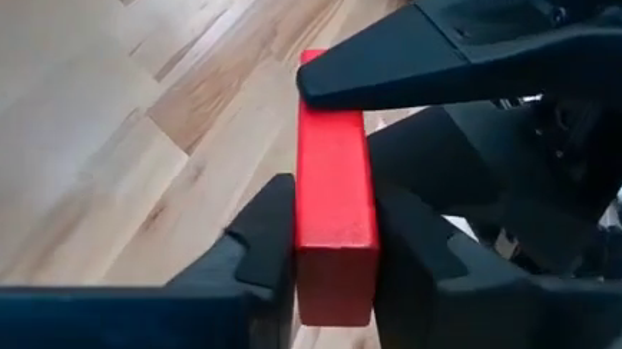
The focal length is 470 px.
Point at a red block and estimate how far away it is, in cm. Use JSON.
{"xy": [334, 199], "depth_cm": 8.4}
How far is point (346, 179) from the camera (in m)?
0.09
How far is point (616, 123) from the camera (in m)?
0.12
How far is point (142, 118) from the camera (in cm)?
27.0
